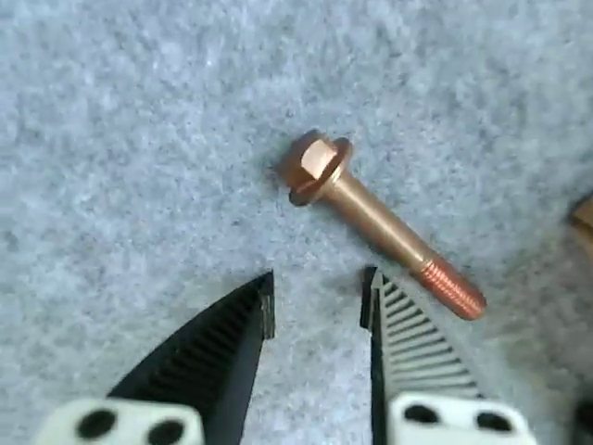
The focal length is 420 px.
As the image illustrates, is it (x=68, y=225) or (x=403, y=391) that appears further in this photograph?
(x=68, y=225)

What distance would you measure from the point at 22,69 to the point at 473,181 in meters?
0.113

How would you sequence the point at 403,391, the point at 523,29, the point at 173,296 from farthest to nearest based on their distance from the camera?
the point at 173,296 > the point at 523,29 > the point at 403,391

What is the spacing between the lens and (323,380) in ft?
0.437

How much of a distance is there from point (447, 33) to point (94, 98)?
83 mm

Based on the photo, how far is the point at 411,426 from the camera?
0.223ft

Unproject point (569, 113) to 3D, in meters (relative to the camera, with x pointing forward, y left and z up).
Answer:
(0.107, -0.071, 0.027)

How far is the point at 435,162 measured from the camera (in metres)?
0.109

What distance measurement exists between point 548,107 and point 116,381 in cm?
14.3

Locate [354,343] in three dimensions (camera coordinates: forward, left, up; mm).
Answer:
(128, -20, -38)

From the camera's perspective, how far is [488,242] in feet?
0.388

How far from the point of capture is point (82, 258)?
0.371 feet

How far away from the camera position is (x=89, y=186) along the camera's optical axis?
10.6 centimetres

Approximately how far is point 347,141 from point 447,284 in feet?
0.166

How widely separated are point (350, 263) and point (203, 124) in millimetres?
55

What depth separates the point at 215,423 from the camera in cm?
7.7

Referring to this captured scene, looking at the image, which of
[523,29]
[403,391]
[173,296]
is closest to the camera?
[403,391]

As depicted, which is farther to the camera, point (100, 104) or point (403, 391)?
point (100, 104)

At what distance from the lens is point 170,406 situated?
7.4 centimetres

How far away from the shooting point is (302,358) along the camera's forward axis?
0.425ft

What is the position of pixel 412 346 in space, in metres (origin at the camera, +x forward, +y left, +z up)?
(0.090, -0.026, -0.027)

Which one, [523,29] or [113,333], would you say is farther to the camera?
[113,333]

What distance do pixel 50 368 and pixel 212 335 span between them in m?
0.062
